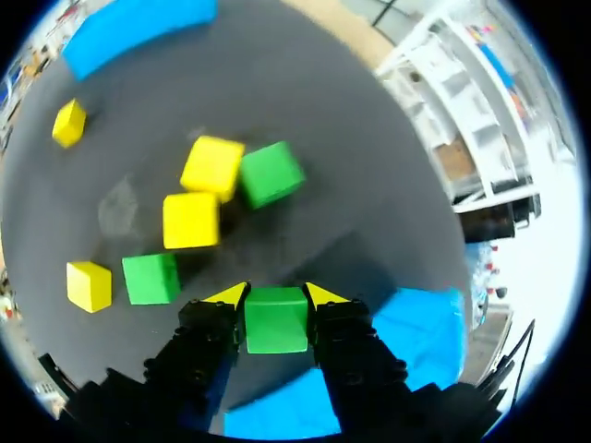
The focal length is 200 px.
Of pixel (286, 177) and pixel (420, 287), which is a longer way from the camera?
Pixel (420, 287) is more distant.

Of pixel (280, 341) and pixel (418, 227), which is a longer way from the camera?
Pixel (418, 227) is more distant.

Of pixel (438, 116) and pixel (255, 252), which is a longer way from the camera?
Pixel (438, 116) is more distant.

